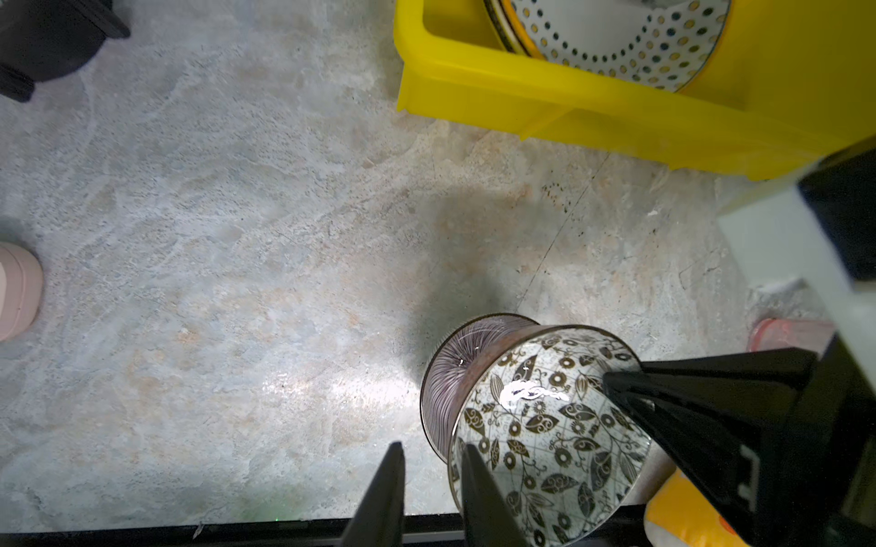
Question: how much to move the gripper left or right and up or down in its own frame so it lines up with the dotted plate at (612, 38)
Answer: 5 inches to the right, then 5 inches up

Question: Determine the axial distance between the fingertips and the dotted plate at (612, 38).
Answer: 9 inches

